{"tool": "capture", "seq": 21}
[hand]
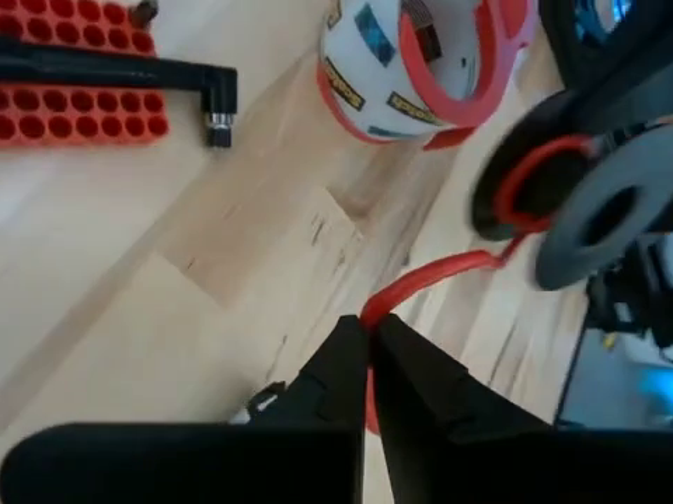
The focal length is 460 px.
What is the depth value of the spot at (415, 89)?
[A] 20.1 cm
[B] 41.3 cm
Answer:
[A] 20.1 cm
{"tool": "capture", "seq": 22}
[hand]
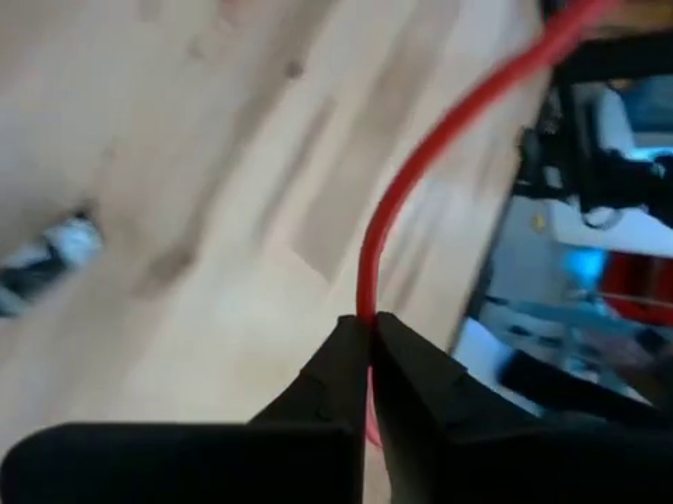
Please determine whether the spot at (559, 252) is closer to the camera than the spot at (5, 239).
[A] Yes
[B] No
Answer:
[B] No
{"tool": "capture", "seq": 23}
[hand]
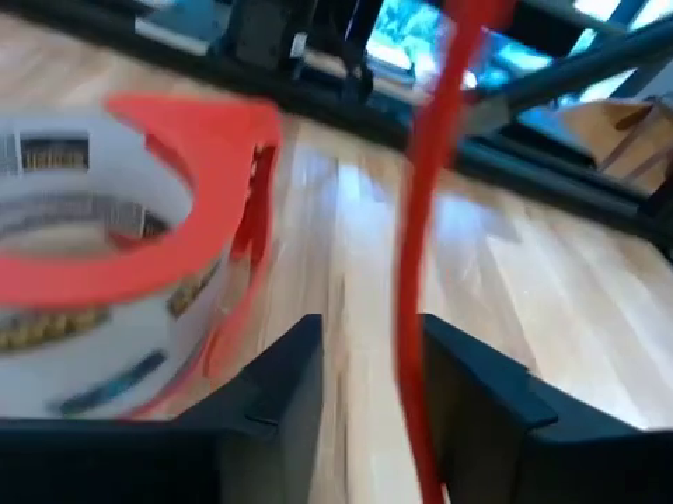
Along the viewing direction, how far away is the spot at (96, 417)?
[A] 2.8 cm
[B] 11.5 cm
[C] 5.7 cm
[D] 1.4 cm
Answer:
[B] 11.5 cm
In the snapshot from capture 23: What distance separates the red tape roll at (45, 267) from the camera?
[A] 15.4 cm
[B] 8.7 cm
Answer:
[B] 8.7 cm
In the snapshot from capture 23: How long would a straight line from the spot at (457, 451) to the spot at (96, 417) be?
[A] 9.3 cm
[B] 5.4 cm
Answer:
[A] 9.3 cm
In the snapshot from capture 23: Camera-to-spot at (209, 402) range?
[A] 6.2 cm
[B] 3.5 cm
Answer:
[A] 6.2 cm
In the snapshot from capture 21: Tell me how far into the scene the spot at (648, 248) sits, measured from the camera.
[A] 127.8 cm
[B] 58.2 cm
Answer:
[B] 58.2 cm
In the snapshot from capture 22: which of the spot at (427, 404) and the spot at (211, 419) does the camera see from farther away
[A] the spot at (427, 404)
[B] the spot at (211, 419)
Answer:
[B] the spot at (211, 419)
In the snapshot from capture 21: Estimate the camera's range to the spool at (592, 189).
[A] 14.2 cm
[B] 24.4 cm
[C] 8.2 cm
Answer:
[A] 14.2 cm
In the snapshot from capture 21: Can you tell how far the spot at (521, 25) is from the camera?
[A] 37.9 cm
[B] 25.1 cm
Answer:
[B] 25.1 cm
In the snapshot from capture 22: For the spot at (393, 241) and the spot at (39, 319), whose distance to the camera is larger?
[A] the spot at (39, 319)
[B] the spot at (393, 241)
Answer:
[B] the spot at (393, 241)
